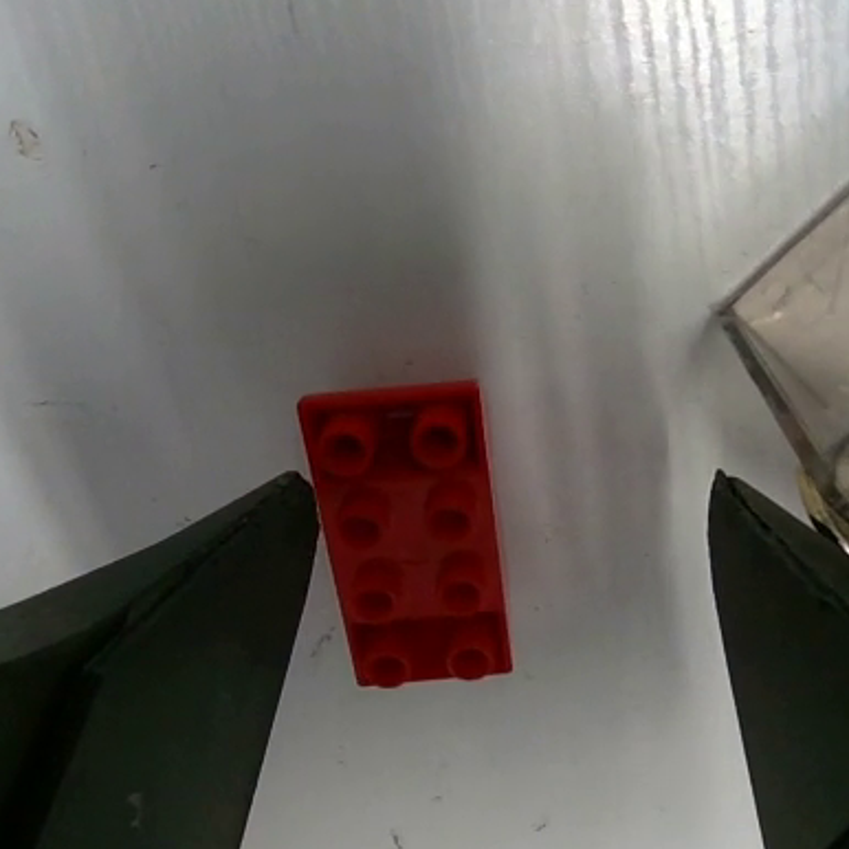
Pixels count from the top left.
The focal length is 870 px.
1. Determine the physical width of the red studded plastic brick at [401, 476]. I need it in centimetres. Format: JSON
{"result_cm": 3.0}
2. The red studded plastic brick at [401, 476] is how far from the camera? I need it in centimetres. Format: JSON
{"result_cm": 15.3}
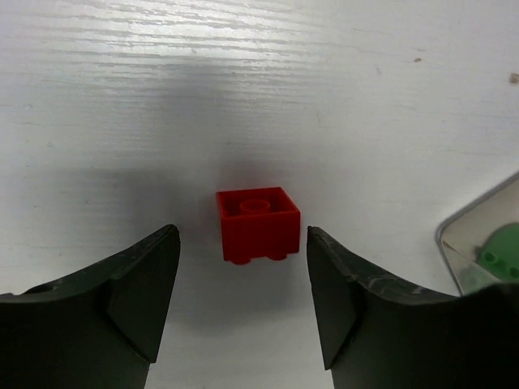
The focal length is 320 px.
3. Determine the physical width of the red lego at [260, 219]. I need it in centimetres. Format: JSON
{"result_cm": 3.1}
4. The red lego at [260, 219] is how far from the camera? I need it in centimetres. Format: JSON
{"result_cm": 12.5}
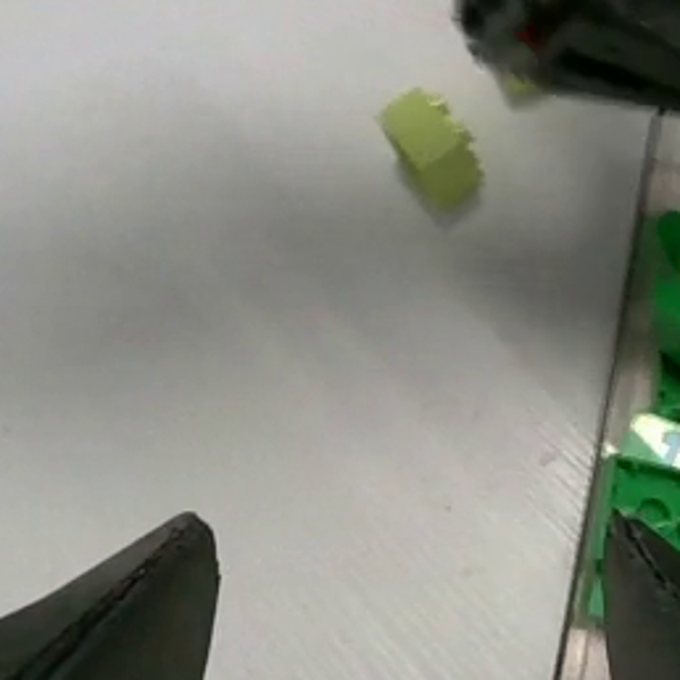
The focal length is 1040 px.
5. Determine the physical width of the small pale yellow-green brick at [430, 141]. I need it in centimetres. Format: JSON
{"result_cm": 2.5}
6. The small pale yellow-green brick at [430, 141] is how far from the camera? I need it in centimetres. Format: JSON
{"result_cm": 38.0}
